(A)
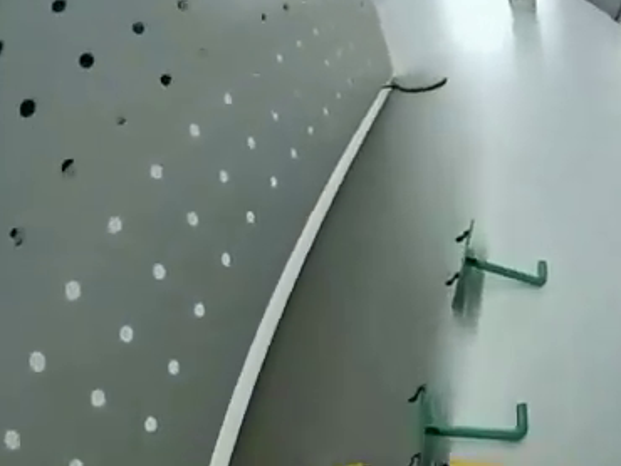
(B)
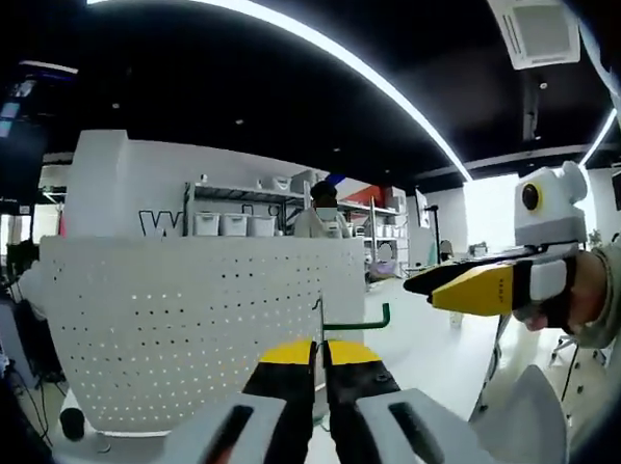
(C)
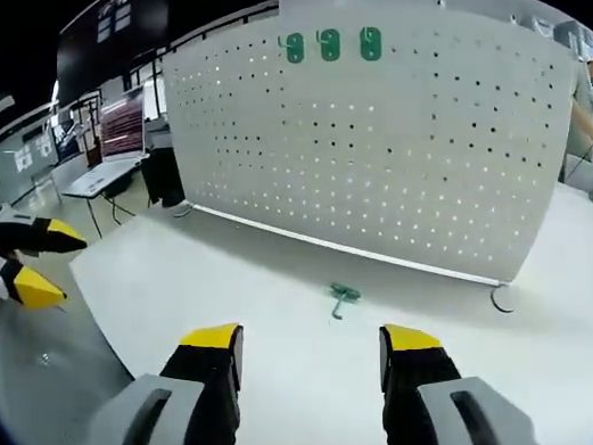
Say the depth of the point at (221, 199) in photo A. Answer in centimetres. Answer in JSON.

{"result_cm": 15.3}

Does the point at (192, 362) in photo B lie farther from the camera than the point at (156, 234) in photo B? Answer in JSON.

{"result": false}

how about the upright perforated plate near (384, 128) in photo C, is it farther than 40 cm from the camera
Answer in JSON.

{"result": false}

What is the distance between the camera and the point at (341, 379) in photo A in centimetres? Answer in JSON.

{"result_cm": 14.4}

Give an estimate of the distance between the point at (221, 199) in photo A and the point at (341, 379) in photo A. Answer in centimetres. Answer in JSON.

{"result_cm": 9.4}

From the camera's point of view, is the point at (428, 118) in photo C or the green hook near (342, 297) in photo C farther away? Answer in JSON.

{"result": "green hook near (342, 297) in photo C"}

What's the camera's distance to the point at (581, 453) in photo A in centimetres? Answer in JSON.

{"result_cm": 7.9}

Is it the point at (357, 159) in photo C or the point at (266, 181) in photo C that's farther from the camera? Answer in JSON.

{"result": "point at (266, 181) in photo C"}

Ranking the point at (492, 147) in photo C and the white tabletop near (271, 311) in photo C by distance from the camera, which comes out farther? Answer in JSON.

{"result": "white tabletop near (271, 311) in photo C"}

